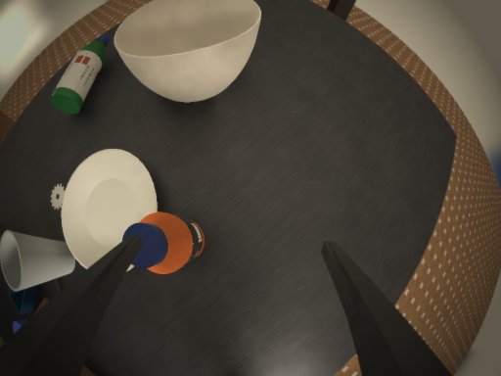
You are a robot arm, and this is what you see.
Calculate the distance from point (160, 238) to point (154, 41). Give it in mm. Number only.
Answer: 322
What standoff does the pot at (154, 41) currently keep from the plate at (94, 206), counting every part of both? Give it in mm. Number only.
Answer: 87
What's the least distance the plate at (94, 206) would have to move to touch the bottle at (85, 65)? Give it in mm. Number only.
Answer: 118
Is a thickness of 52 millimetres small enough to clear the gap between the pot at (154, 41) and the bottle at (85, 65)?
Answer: yes
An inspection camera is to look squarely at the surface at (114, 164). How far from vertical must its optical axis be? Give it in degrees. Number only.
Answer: 33
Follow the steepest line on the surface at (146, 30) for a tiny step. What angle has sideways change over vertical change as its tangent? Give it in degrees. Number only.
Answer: 8
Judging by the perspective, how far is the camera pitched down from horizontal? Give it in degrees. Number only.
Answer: 76
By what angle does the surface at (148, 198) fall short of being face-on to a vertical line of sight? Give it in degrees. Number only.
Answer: 33
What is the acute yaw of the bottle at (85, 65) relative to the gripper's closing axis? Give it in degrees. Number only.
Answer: 88
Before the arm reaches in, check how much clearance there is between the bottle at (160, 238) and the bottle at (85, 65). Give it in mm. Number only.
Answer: 266
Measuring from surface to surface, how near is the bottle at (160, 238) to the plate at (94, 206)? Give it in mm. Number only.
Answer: 5
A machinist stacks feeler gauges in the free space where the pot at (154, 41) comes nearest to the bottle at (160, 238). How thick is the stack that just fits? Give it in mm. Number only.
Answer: 143
